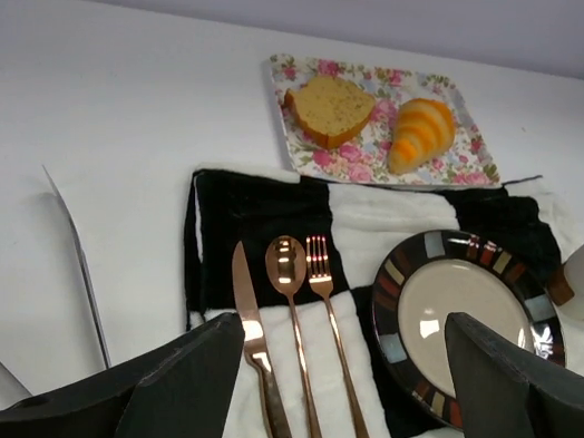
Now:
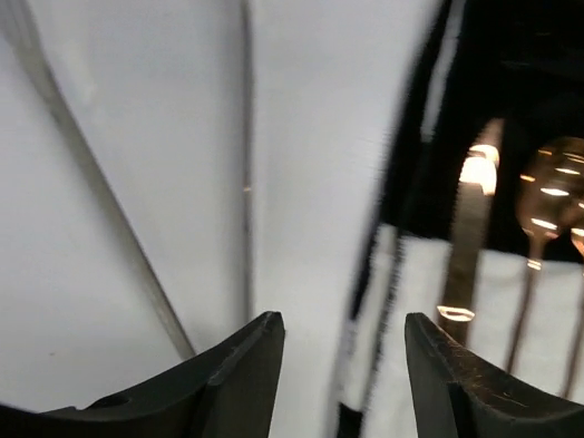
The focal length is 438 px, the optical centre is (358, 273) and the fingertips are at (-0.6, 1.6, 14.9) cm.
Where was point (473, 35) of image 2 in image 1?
[209, 206]
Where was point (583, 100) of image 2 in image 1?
[283, 221]
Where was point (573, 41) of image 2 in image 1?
[264, 197]
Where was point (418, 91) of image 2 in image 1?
[189, 240]
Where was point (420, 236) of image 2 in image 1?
[217, 309]
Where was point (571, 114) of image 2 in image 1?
[279, 228]
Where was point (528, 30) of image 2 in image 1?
[239, 198]
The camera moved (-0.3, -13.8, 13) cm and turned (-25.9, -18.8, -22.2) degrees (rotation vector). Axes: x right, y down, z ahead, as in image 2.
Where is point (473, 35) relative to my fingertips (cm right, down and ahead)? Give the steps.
Same point in image 1: (209, 206)
Lens distortion: small
Corrected for the turn = (209, 206) rotated by (25.9, 18.8, 22.2) degrees = (427, -51)
Parallax in y = -51 - 35 = -86 px
Pixels from centre = -51 - 273 = -324 px
Depth = (focal length × move down - pixels from centre × move ahead) / parallax = (438 × (-13.8) - (-324) × 13) / (-86) = (-6044.4 - (-4212)) / (-86) = -1832.4 / (-86) = 21.3 cm
Right of the camera ≈ 5.6 cm
Down from the camera ≈ -11.8 cm
From the fingertips = (right, down, depth) - fingertips = (5.6, -11.8, 21.3) - (-0.6, 1.6, 14.9) = (6.2, -13.4, 6.4) cm
Between the fingers? no
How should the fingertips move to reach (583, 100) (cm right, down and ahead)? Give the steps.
Same point in image 1: (283, 221)
Lens distortion: small
Corrected for the turn = (283, 221) rotated by (25.9, 18.8, 22.2) degrees = (501, -6)
Parallax in y = -6 - 100 = -106 px
Pixels from centre = -6 - 273 = -279 px
Depth = (focal length × move down - pixels from centre × move ahead) / parallax = (438 × (-13.8) - (-279) × 13) / (-106) = (-6044.4 - (-3627)) / (-106) = -2417.4 / (-106) = 22.8 cm
Right of the camera ≈ 11.9 cm
Down from the camera ≈ -9.1 cm
From the fingertips = (right, down, depth) - fingertips = (11.9, -9.1, 22.8) - (-0.6, 1.6, 14.9) = (12.5, -10.7, 7.9) cm
Between the fingers? no
